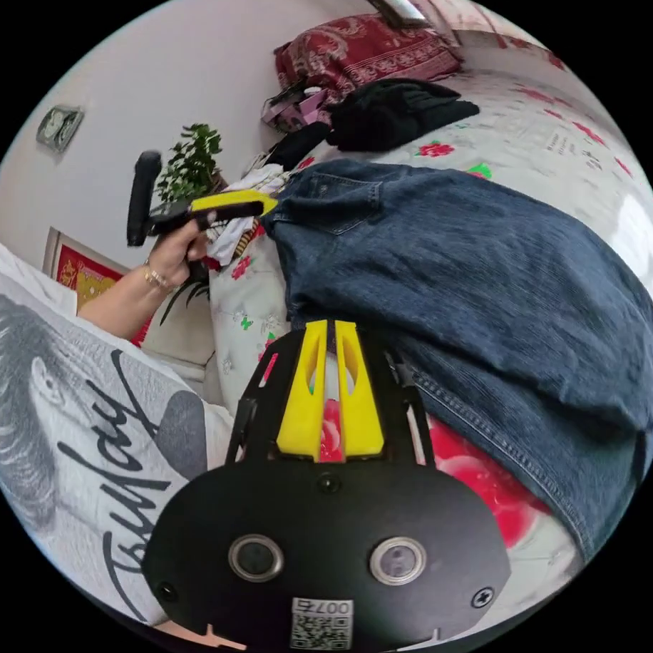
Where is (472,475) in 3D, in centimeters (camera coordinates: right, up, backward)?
(14.4, -14.2, -13.1)

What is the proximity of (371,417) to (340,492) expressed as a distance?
0.031 metres

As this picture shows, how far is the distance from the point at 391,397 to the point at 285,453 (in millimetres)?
45

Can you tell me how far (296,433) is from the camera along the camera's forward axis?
6.3 centimetres

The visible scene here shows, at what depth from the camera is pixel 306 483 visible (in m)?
0.043

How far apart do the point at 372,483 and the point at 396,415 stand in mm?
29

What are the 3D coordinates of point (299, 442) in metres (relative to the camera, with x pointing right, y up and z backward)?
(-0.009, -0.039, -0.060)

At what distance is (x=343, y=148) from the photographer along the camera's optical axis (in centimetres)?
52.9

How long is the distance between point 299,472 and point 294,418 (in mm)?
23

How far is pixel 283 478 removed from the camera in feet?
0.145

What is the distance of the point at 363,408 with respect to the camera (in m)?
0.072

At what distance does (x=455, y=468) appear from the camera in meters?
0.143

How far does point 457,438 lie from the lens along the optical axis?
0.157m

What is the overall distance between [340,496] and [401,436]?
0.031m

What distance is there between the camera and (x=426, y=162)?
317mm

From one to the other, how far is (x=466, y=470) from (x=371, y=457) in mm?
175

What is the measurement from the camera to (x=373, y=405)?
2.83 inches

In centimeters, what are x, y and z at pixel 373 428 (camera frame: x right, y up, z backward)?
(1.7, -3.6, -6.4)
